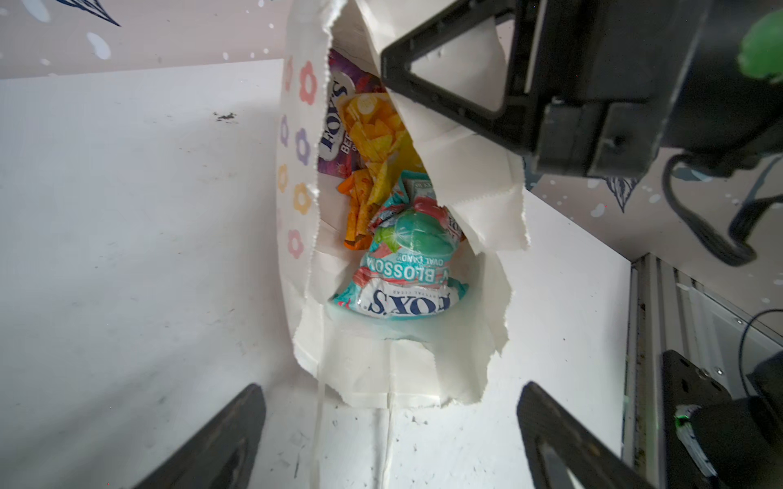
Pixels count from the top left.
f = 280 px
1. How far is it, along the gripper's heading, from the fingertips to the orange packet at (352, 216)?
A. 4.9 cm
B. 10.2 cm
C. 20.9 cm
C
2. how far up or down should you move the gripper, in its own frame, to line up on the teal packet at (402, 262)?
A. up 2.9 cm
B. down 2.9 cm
B
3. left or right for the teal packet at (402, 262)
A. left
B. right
B
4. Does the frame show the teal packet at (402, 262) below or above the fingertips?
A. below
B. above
B
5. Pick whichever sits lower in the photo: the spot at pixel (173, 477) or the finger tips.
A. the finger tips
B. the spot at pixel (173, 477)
B
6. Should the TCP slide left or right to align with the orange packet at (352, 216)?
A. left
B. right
A
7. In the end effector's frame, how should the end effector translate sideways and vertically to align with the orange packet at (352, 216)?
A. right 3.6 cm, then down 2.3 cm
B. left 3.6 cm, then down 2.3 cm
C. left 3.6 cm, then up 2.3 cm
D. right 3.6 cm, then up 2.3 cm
B
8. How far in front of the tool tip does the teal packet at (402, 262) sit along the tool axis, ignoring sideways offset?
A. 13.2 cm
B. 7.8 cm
A
